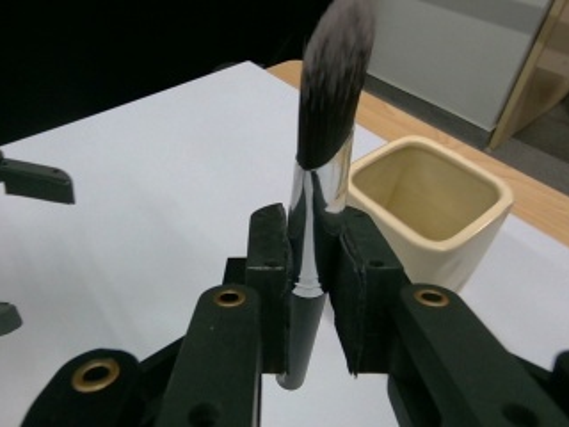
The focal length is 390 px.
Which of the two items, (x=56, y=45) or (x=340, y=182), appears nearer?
(x=340, y=182)

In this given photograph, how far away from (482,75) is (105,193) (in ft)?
4.46

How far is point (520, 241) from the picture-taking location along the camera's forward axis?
33.8 centimetres

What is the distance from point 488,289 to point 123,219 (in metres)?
0.31

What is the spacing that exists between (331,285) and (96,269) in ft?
0.91

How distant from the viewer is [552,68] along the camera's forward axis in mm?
1192

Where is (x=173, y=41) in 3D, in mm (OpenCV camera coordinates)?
(-380, -586, 1302)

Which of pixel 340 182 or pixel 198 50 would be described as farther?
pixel 198 50

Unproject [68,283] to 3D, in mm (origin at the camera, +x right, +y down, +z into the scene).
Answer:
(-172, 56, 301)

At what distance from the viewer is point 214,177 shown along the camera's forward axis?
0.39 metres

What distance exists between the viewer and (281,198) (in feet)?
1.22

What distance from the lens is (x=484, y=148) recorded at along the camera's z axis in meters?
1.45

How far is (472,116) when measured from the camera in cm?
144.3

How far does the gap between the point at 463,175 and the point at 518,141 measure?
1.49m

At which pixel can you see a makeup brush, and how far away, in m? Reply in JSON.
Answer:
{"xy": [328, 98], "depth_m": 0.072}

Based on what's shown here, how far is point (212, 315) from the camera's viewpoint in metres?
0.06

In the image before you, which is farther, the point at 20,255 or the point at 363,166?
the point at 20,255

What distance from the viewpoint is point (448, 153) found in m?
0.25
